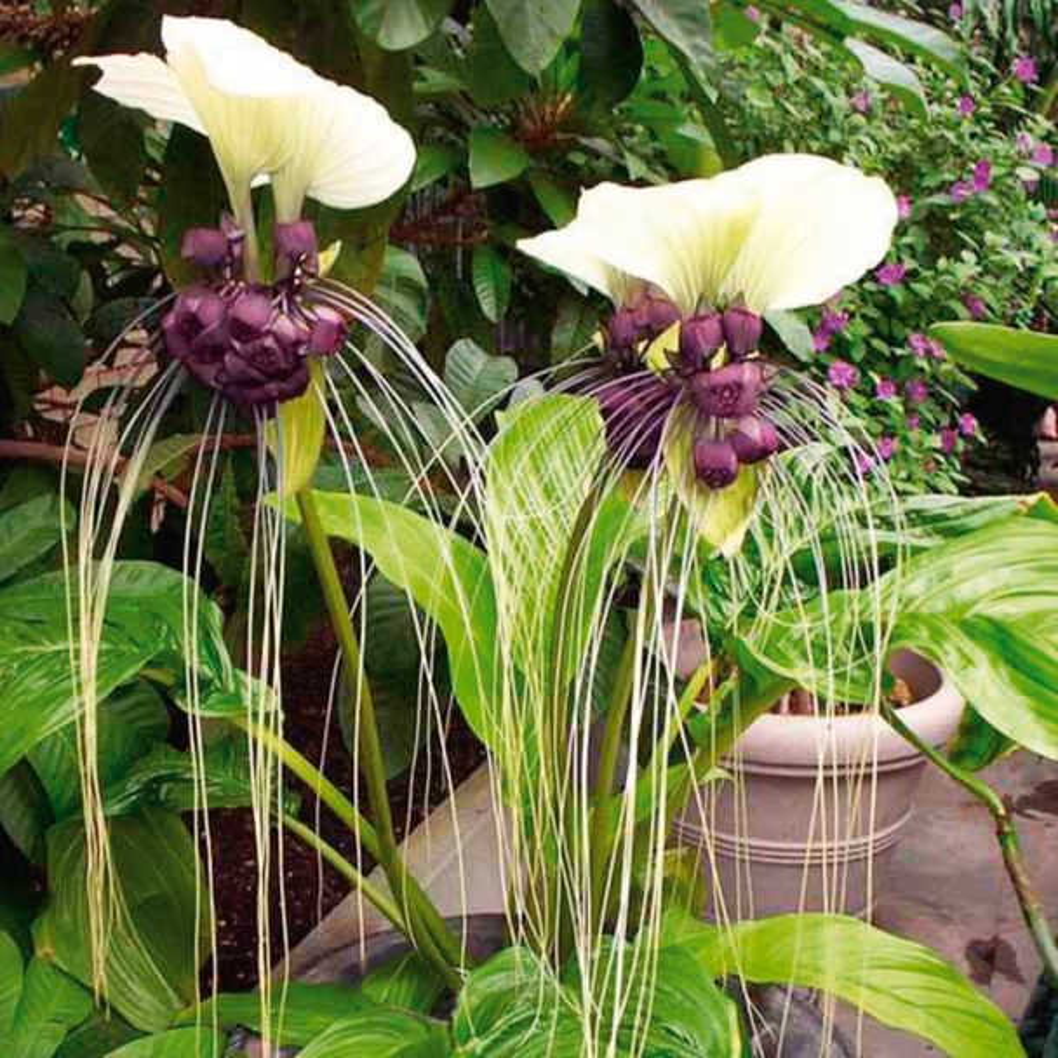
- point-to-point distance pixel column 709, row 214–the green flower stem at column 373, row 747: 1.7 ft
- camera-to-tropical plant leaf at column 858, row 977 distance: 5.2 ft
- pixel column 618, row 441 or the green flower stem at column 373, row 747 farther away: the green flower stem at column 373, row 747
